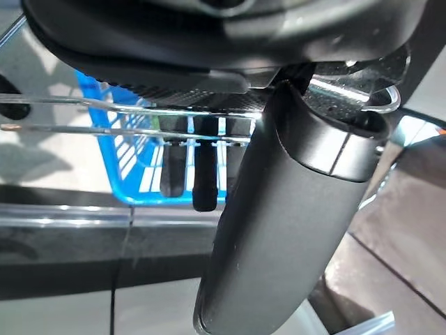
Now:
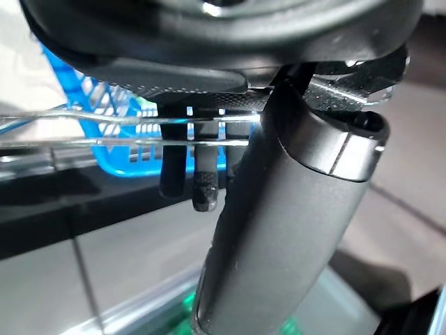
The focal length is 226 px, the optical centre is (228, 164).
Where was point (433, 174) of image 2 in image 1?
out of view
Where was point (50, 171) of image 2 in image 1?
[126, 223]
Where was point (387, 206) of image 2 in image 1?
out of view
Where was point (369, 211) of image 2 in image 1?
out of view
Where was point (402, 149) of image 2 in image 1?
out of view
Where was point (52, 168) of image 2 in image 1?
[129, 221]
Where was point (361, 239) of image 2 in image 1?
out of view
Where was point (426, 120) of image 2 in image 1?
out of view
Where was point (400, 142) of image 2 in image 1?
out of view
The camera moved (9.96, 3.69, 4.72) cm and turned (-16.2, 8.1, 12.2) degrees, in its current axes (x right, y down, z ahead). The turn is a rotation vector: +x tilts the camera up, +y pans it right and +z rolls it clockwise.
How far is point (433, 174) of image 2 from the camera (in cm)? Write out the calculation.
Match in image 1: out of view, so can't triangulate
Depth by eye ≈ 77.9 cm
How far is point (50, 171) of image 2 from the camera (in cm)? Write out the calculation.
Match in image 1: (126, 223)
Lens distortion: small
Corrected for the turn = (126, 223) rotated by (16.2, -8.1, -12.2) degrees = (100, 184)
Shift in x = 100 − 50 = 50 px
Pixels from centre = 100 − 228 = -128 px
Depth = (focal length × move right − pixels from centre × move ahead) ÷ shift = (226 × 9.96 − (-128) × 4.72) ÷ 50 = (2250.96 − (-604.16)) ÷ 50 = 2855.12 ÷ 50 = 57.1 cm
